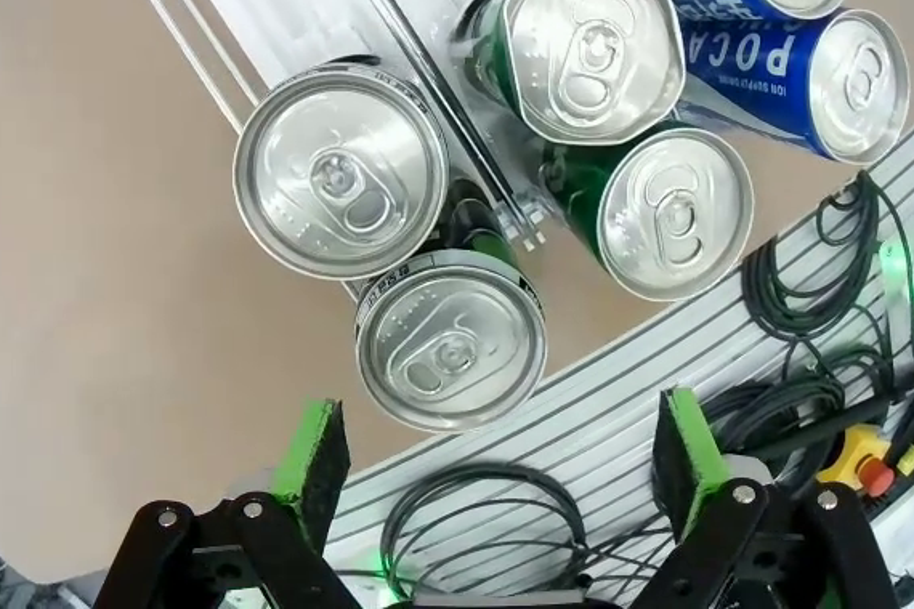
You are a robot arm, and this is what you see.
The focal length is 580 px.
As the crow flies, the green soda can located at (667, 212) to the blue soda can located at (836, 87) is 0.072 metres.
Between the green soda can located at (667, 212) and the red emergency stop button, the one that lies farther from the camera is the red emergency stop button.
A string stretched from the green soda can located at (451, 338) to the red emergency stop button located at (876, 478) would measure 0.640 metres.
